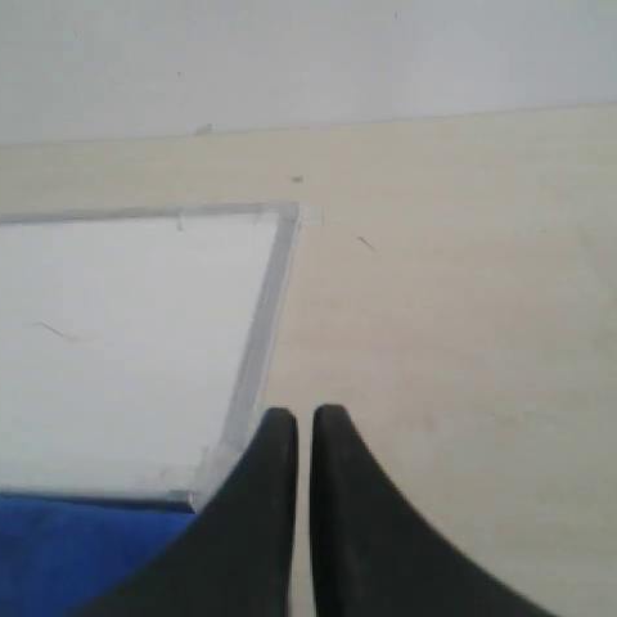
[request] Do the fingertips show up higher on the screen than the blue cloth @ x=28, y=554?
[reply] Yes
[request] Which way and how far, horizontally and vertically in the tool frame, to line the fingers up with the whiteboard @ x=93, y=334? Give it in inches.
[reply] Left 5.7 inches; down 4.6 inches
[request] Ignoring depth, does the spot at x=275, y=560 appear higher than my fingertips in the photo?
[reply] No
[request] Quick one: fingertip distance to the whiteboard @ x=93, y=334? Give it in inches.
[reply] About 13.9 inches
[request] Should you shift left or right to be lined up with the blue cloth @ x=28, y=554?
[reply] Left
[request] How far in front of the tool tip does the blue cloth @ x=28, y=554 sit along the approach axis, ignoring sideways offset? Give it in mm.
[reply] About 115 millimetres
